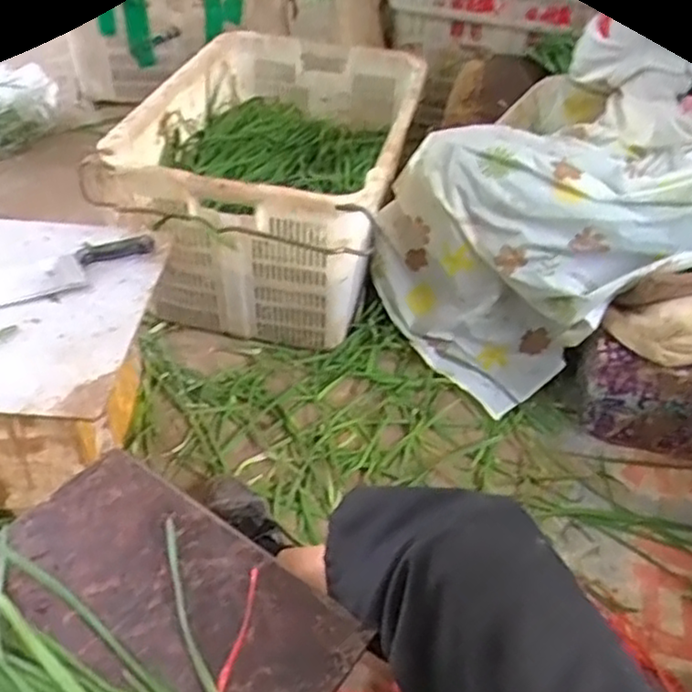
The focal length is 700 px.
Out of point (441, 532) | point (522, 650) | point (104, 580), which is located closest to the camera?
point (522, 650)

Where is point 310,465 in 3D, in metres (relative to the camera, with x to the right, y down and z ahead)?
(-0.057, 0.192, 1.134)

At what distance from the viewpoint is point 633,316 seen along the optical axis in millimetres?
1092

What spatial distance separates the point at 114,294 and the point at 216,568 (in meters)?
0.439

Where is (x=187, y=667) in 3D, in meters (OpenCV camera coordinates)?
(-0.144, 0.293, 0.641)

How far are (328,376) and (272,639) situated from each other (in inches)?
25.97

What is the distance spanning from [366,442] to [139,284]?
0.448m

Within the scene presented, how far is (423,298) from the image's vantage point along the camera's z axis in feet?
4.211

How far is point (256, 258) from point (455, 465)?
0.475 metres

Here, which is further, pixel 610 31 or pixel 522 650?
pixel 610 31

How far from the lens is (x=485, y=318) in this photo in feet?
4.076

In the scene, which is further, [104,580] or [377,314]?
[377,314]

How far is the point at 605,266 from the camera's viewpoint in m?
1.009

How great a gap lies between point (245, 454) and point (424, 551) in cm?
64.2

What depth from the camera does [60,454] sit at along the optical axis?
37.20 inches

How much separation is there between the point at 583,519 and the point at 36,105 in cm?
169.5

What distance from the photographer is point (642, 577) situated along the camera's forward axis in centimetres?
106.0

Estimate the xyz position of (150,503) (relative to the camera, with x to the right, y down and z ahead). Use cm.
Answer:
(-21.5, 17.3, 77.3)

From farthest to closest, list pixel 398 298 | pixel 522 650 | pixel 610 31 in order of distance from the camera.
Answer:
pixel 398 298
pixel 610 31
pixel 522 650

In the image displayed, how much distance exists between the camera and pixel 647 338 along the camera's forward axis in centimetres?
111.7

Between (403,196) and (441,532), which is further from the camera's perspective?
(403,196)

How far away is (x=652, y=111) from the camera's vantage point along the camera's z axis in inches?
35.63

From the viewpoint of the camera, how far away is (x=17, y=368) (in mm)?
875
